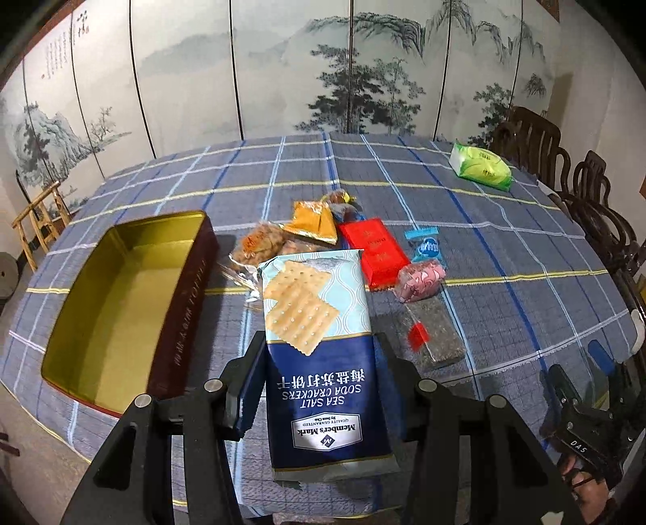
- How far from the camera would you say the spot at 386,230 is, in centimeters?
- 29.2cm
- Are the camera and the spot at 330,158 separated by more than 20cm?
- yes
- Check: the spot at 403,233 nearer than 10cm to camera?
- no
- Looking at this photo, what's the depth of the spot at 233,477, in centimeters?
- 13.1cm
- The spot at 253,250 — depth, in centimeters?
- 26.0cm
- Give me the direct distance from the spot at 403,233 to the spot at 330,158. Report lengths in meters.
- 0.253m
